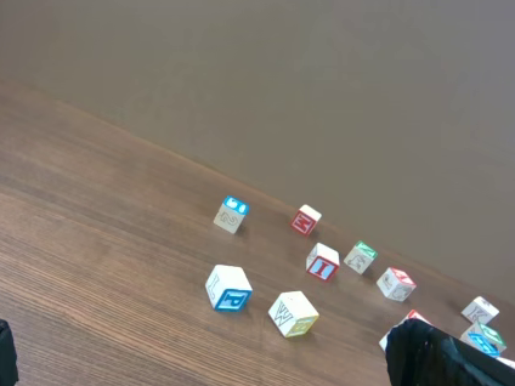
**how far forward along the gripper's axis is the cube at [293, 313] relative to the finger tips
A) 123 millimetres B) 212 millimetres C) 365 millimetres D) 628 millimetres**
B

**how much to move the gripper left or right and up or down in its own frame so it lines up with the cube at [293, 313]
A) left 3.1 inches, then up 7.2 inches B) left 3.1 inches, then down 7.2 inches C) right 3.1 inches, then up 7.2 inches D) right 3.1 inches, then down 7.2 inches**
D

